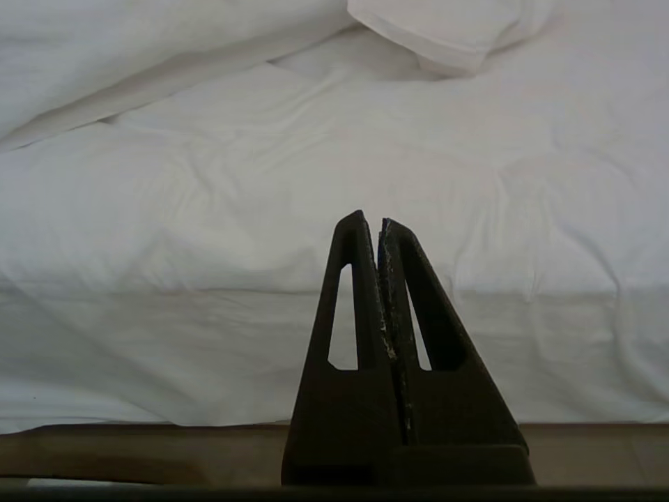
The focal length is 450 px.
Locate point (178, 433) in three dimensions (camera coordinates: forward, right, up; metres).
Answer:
(0.829, -0.288, -0.336)

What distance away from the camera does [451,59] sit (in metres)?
0.510

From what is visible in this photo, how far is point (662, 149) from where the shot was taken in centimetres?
45.4

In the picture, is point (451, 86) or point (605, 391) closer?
point (605, 391)

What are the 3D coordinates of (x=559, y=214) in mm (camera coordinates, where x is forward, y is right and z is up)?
(401, 204, 33)

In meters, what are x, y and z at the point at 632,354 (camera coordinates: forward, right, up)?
(0.431, 0.293, -0.102)

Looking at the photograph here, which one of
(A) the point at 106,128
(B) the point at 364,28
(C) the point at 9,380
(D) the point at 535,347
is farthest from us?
(B) the point at 364,28

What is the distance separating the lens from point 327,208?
397 mm

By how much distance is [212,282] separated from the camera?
38.8 cm

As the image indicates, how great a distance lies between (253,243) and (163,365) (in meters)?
0.172

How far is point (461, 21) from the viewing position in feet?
1.599

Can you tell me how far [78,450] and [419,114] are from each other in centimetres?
82.4

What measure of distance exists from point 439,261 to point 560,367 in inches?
7.44

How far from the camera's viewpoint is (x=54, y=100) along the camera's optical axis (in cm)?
41.9

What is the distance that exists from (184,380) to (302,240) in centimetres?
20.9

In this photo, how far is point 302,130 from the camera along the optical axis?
1.519ft

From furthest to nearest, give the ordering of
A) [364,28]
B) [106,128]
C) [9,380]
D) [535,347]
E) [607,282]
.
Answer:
[364,28] → [9,380] → [106,128] → [535,347] → [607,282]

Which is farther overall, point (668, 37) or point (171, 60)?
point (668, 37)

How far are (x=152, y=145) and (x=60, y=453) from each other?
2.192ft

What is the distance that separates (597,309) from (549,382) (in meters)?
0.107

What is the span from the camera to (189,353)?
44.4 centimetres

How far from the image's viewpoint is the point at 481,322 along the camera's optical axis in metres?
0.405
